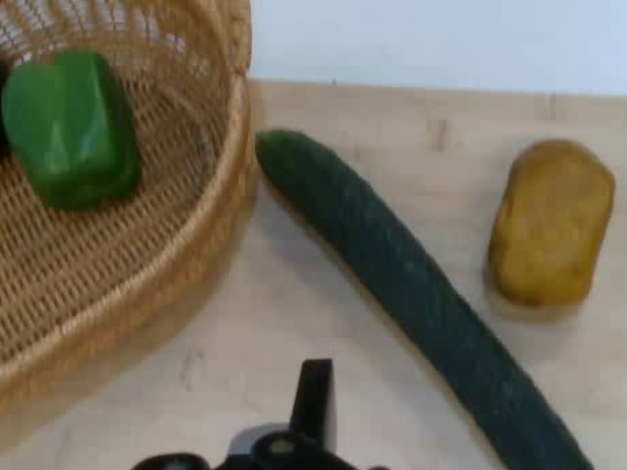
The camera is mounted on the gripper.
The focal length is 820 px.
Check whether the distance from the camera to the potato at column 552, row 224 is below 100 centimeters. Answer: Yes
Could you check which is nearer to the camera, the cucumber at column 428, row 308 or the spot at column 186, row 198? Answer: The cucumber at column 428, row 308
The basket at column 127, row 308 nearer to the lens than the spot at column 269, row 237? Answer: Yes
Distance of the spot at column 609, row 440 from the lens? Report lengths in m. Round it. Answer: 0.41 meters
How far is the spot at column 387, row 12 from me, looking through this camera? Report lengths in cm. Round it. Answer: 56 centimeters
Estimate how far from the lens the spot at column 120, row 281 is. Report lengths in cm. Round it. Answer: 50 centimeters
